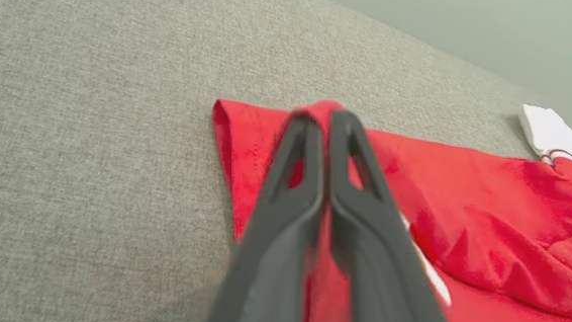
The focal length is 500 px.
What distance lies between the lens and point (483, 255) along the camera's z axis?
24.7 centimetres

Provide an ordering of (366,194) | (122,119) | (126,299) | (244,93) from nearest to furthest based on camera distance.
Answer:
1. (366,194)
2. (126,299)
3. (122,119)
4. (244,93)

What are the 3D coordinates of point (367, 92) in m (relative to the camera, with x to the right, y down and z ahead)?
(0.052, -0.043, 0.304)

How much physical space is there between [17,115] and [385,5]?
0.609 m

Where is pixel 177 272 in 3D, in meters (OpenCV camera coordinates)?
(-0.037, 0.038, 0.178)

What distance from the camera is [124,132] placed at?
19.9 centimetres

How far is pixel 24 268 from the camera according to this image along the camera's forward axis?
6.15 inches

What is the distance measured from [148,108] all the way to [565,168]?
27.6 centimetres

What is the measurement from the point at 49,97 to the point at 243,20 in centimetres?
13.2

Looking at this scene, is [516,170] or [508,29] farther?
[508,29]

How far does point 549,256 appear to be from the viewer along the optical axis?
0.842ft

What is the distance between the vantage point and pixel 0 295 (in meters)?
0.149

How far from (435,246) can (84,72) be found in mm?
179

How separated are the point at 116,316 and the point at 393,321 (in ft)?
0.394

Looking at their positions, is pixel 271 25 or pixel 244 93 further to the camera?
pixel 271 25

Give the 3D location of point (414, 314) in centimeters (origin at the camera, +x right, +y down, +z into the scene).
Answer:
(1.7, 1.9, 6.4)

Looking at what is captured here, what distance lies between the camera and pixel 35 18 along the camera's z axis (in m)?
0.213

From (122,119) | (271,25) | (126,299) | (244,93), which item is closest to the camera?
(126,299)

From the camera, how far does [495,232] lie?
10.40 inches

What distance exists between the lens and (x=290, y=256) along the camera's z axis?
7.2 cm

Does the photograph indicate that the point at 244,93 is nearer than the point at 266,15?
Yes

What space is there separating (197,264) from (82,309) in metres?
0.040

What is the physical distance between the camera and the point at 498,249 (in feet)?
0.840
